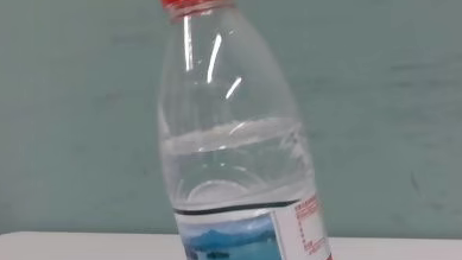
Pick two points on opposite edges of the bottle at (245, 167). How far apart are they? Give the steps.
True size ≈ 6.1 cm
Edges: (165, 185), (309, 153)
Size in the image = √((309 - 165)² + (185 - 153)²) = 148 px
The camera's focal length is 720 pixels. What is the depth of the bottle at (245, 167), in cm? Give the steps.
Distance = focal length × true size / size in the image = 720 × 6.1 / 148 = 29.7 cm
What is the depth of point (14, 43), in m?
0.849
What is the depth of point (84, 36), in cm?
76.8
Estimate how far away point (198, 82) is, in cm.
28.2
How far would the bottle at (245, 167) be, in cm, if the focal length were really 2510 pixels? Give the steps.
Distance = focal length × true size / size in the image = 2510 × 6.1 / 148 = 103.5 cm
